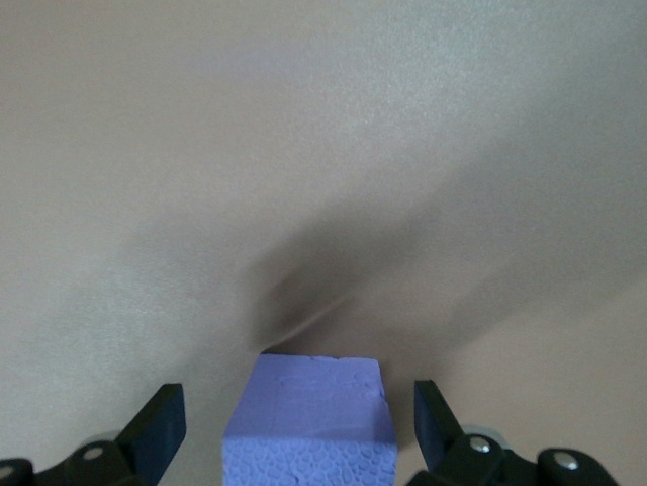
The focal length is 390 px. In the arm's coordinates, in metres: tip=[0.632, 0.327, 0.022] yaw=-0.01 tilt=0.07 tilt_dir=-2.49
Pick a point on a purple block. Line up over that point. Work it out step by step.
Purple block: at (310, 422)
Spot straight below the gripper: (300, 387)
Error right in the image: about 0.006 m
Error up in the image: about -0.001 m
Image right, in the arm's axes = (cos(yaw), sin(yaw)) = (cos(-0.01), sin(-0.01)) = (1.000, -0.010)
Image up, in the arm's axes = (-sin(yaw), cos(yaw)) = (0.010, 1.000)
Move = error right * image right + error up * image up = 0.006 * (1.000, -0.010) + (-0.001) * (0.010, 1.000) = (0.006, -0.001) m
Target = tip + move = (0.632, 0.327) + (0.006, -0.001) = (0.638, 0.326) m
Distance to move = sqrt(0.006^2 + (-0.001)^2) = 0.006 m
Lined up before the move (within 0.02 m)? 0.006 < 0.02, so yes
